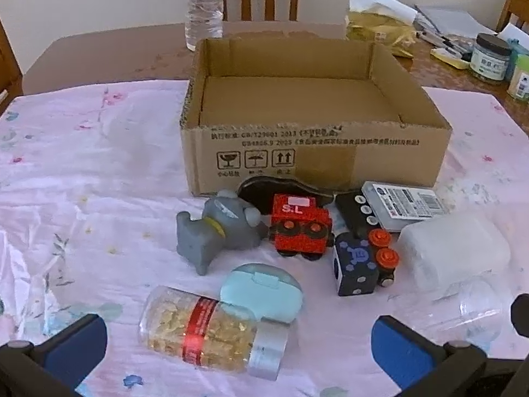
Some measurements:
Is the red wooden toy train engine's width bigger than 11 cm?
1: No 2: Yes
1: No
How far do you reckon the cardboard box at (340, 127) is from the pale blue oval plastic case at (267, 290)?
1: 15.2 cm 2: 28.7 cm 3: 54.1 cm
1: 15.2 cm
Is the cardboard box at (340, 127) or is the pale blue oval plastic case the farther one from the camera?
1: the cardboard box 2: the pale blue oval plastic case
1: the cardboard box
